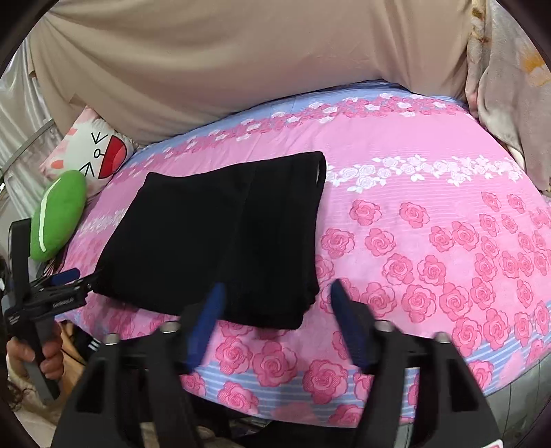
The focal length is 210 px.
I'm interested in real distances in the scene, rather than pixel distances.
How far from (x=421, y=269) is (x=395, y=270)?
26 mm

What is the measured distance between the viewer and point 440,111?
333 mm

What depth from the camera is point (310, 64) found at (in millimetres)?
406

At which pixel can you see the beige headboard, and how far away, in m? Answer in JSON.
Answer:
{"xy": [241, 59], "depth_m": 0.388}

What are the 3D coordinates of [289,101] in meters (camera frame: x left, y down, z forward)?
(-0.034, -0.372, 0.529)

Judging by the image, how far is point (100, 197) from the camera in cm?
58.5

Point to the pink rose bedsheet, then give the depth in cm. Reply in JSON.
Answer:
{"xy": [430, 207], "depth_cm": 19.8}

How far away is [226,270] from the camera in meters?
0.171

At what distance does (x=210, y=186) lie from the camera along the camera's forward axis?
0.247 metres

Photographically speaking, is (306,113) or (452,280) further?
(306,113)

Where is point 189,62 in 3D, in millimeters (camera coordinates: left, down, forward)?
(226, -434, 386)

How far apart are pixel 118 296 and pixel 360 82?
0.716 meters

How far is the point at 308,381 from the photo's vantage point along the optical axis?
129 millimetres

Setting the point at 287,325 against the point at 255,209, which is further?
the point at 255,209

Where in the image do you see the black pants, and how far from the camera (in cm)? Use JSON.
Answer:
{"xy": [220, 238], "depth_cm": 19.2}

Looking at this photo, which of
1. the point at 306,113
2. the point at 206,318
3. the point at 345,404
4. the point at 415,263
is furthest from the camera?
the point at 306,113

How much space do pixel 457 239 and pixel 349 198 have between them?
13.8cm

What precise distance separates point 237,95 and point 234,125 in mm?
89

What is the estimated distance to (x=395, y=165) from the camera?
25.7 cm

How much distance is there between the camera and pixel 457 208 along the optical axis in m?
0.185
